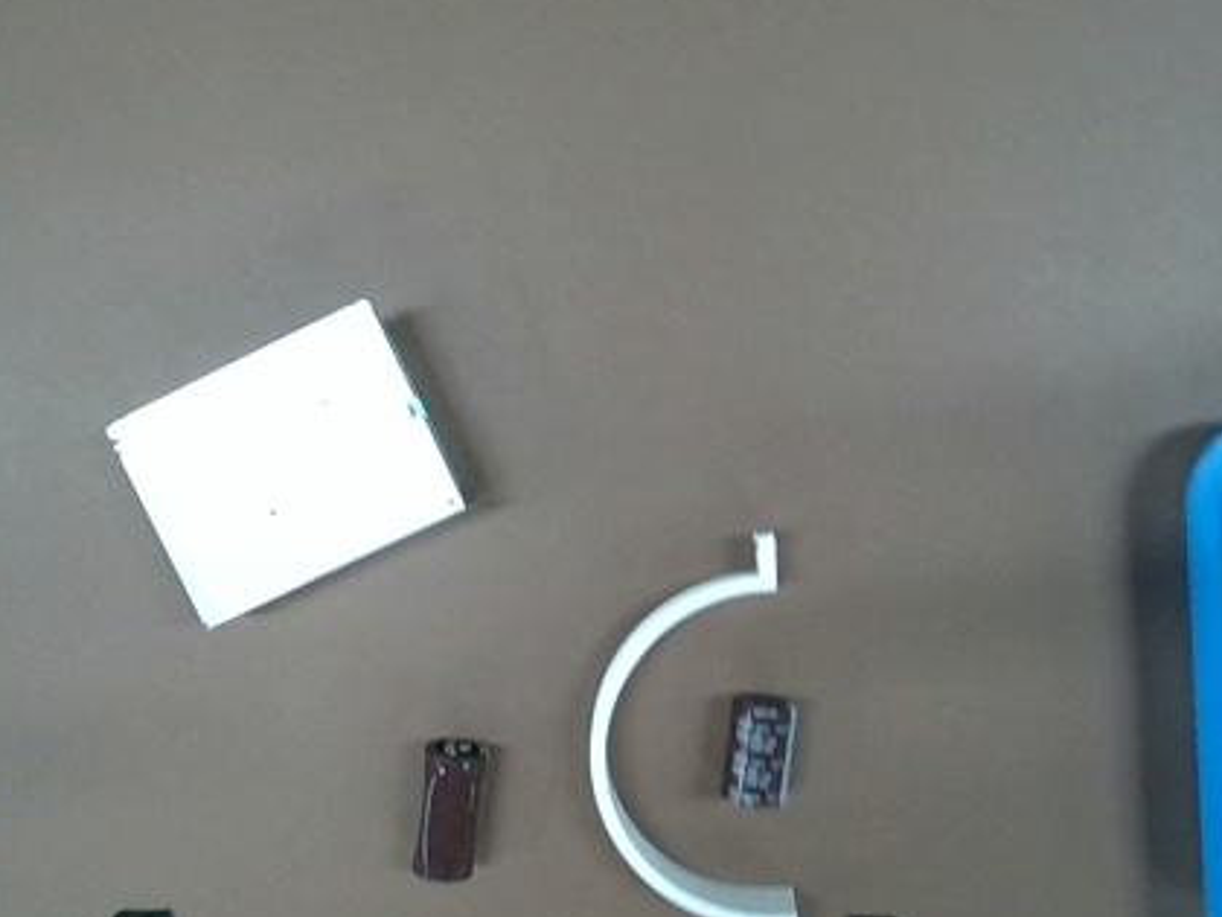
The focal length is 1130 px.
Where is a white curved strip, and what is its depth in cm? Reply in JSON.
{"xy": [606, 752], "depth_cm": 51.3}
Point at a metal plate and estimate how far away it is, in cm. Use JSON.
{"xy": [289, 458], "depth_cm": 48.8}
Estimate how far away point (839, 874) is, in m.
0.541
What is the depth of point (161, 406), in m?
0.488
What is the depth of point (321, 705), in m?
0.542
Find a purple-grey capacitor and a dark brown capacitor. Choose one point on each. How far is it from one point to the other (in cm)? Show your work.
Purple-grey capacitor: pixel (760, 743), depth ≈ 50.5 cm
Dark brown capacitor: pixel (458, 810), depth ≈ 51.9 cm
Gap across the image ≈ 14.1 cm
Depth gap = 51.9 - 50.5 = 1.4 cm
Total distance = sqrt(gap across the image^2 + depth gap^2) = sqrt(14.1^2 + 1.4^2) = 14.2 cm
